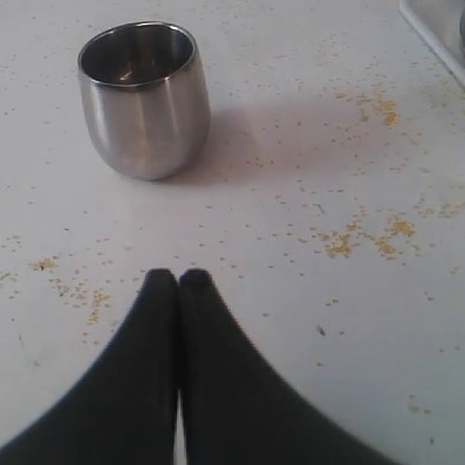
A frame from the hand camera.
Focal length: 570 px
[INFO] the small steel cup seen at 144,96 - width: 71 millimeters
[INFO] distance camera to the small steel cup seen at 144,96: 303 millimeters
